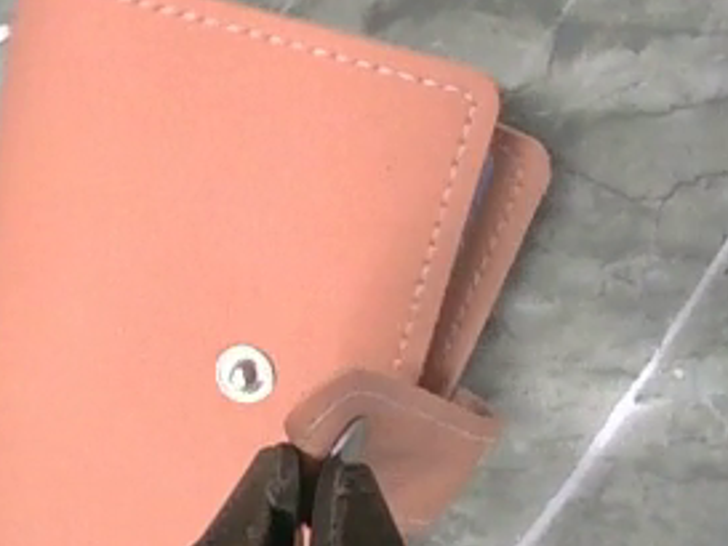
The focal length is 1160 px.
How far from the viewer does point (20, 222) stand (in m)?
0.18

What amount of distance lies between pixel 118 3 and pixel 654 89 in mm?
79

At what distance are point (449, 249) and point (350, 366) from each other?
0.02 metres

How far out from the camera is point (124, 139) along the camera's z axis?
6.67 inches

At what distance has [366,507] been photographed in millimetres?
126

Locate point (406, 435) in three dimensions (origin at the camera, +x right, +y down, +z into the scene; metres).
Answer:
(0.006, 0.025, 0.173)

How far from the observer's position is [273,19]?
0.552 feet

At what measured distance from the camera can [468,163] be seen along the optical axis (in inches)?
6.49

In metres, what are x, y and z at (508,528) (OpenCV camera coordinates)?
(0.025, 0.045, 0.200)

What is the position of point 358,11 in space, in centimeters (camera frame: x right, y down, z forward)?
(-0.1, -3.8, 17.4)

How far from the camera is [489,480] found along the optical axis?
0.20 metres

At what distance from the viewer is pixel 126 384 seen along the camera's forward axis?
180 mm

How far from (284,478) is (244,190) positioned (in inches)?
1.85

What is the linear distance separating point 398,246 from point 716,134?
0.164 feet

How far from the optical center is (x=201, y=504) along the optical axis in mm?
183

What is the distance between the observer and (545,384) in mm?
190
